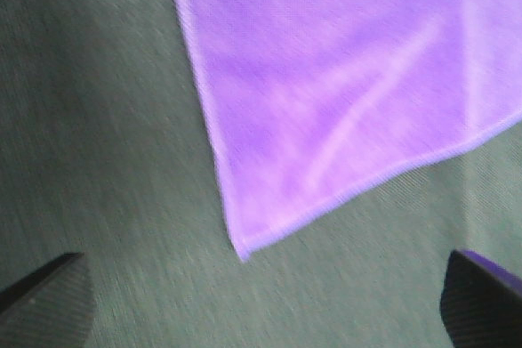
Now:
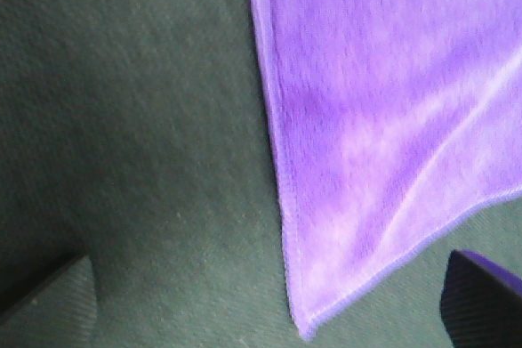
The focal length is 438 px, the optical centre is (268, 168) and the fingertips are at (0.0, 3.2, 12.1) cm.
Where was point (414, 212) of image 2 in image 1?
[335, 164]
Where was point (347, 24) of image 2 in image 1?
[256, 12]
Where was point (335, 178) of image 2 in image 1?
[257, 128]
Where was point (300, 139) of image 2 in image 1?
[223, 94]
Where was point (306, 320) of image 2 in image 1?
[241, 242]
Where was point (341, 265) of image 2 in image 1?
[270, 201]
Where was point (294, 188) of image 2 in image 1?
[222, 133]
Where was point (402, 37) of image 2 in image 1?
[305, 23]
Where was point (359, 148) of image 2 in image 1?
[275, 105]
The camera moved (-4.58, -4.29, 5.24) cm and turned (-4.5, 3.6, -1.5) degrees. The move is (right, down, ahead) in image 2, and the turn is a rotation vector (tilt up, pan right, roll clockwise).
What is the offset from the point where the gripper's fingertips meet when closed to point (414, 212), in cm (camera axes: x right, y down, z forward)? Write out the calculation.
In image 1: (335, 164)
Lens distortion: small
With the camera's turn undone = (335, 164) rotated by (4.5, -3.6, 1.5) degrees = (308, 131)
Disparity in x = 308 − 414 = -106 px
Pixels from centre = 308 − 268 = 40 px
Depth = (focal length × move right − pixels from centre × move ahead) ÷ disparity = (438 × (-4.58) − 40 × 5.24) ÷ (-106) = (-2006.04 − 209.6) ÷ (-106) = -2215.64 ÷ (-106) = 20.9 cm
Right of the camera = (x − centre x) × depth ÷ focal length = (414 − 268) × 20.9 ÷ 438 = 7.0 cm
Down from the camera = (y − centre y) × depth ÷ focal length = (212 − 168) × 20.9 ÷ 438 = 2.1 cm
Offset = (right, down, depth) − fingertips = (7.0, 2.1, 20.9) − (0.0, 3.2, 12.1) = (7.0, -1.1, 8.8) cm
Between the fingers? no
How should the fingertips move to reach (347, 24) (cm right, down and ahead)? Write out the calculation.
In image 1: (256, 12)
Lens distortion: small
With the camera's turn undone = (256, 12) rotated by (4.5, -3.6, 1.5) degrees = (232, -29)
Disparity in x = 232 − 347 = -115 px
Pixels from centre = 232 − 268 = -36 px
Depth = (focal length × move right − pixels from centre × move ahead) ÷ disparity = (438 × (-4.58) − (-36) × 5.24) ÷ (-115) = (-2006.04 − (-188.64)) ÷ (-115) = -1817.4 ÷ (-115) = 15.8 cm
Right of the camera = (x − centre x) × depth ÷ focal length = (347 − 268) × 15.8 ÷ 438 = 2.8 cm
Down from the camera = (y − centre y) × depth ÷ focal length = (24 − 168) × 15.8 ÷ 438 = -5.2 cm
Offset = (right, down, depth) − fingertips = (2.8, -5.2, 15.8) − (0.0, 3.2, 12.1) = (2.8, -8.4, 3.7) cm
Between the fingers? no
